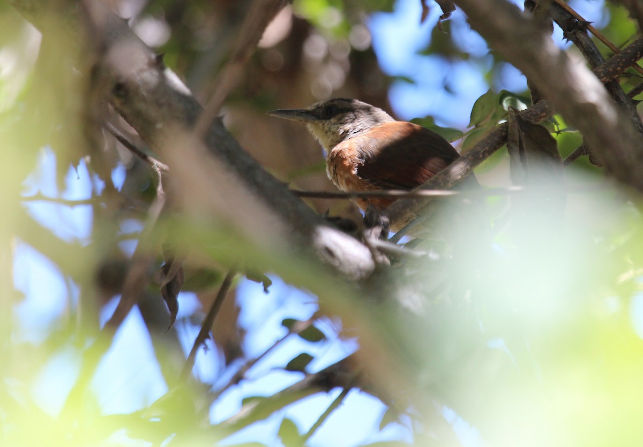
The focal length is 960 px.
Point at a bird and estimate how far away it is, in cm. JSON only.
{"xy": [372, 149], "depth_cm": 39.3}
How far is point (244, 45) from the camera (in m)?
0.210
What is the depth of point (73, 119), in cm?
25.5
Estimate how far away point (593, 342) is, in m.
0.202
